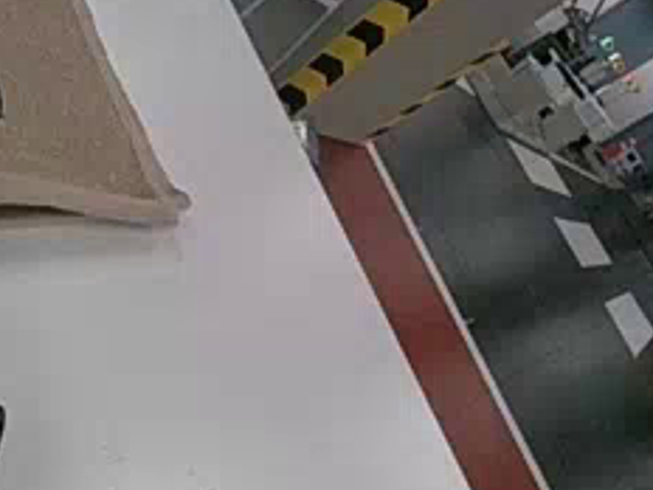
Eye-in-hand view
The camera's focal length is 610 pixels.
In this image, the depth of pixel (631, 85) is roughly 10642 millimetres.
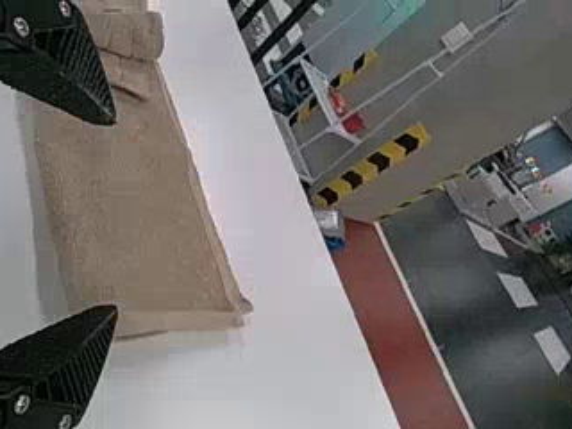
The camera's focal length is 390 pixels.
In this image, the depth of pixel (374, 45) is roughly 2398 millimetres.
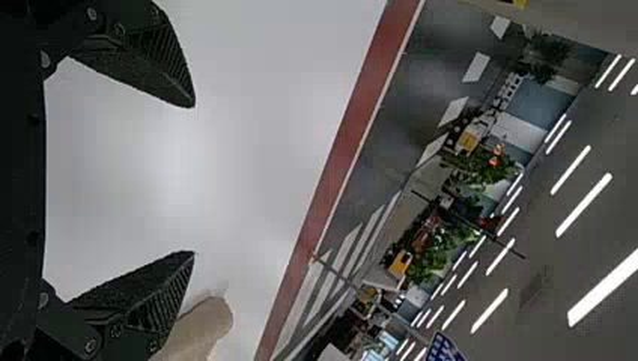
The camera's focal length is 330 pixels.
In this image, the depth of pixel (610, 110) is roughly 6849 millimetres.
